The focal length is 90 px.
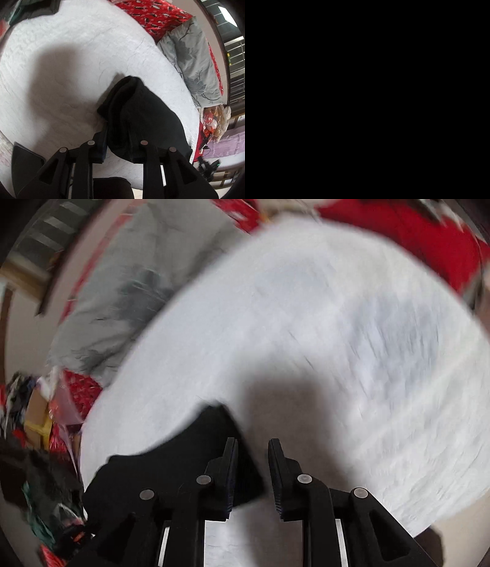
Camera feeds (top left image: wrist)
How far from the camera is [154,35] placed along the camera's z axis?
1.305 feet

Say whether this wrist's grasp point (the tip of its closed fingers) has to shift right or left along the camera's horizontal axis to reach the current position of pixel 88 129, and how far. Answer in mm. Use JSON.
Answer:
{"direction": "left", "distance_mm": 45}

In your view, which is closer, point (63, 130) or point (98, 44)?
point (63, 130)

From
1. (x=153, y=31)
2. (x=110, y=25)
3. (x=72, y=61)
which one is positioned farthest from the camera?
(x=153, y=31)

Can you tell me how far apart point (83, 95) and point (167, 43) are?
440mm

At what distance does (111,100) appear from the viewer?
0.141 metres

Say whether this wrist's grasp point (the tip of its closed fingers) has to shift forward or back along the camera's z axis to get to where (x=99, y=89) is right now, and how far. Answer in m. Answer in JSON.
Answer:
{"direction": "forward", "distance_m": 0.023}

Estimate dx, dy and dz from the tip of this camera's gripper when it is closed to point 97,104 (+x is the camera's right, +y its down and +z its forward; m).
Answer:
(-0.033, -0.028, 0.016)

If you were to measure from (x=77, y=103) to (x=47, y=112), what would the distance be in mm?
49

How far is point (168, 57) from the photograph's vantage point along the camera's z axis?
0.379 meters

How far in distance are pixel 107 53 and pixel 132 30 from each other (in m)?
0.200

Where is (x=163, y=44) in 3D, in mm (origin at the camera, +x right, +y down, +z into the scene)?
(215, -267, 351)

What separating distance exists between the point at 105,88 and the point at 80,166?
12.8 centimetres

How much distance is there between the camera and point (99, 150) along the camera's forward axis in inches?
2.80

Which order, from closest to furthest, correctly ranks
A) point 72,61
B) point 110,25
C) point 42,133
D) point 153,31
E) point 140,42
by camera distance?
1. point 42,133
2. point 72,61
3. point 110,25
4. point 140,42
5. point 153,31

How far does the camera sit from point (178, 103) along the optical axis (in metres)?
0.315

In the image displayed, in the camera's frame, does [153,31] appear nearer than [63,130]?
No

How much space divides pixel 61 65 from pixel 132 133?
14.2 cm

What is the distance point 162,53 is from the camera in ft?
1.235

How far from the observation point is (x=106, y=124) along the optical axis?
0.365ft

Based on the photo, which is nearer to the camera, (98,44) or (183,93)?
(98,44)

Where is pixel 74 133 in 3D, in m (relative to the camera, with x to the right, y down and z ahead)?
(-0.064, 0.048, 0.123)

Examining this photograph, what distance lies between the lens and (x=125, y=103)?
0.142 metres

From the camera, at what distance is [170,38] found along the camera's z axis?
1.066ft

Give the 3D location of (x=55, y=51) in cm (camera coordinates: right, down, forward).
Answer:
(-11.0, -8.6, 12.0)

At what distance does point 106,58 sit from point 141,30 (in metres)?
0.293

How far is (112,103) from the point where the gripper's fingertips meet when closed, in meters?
0.031
